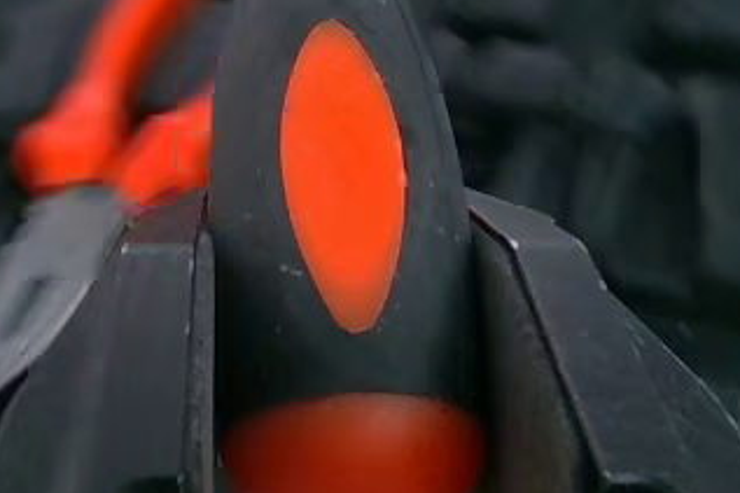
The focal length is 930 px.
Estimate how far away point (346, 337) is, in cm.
7.2
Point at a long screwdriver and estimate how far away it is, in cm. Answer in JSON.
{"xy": [339, 204], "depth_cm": 7.7}
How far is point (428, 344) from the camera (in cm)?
7.3
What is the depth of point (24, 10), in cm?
22.6
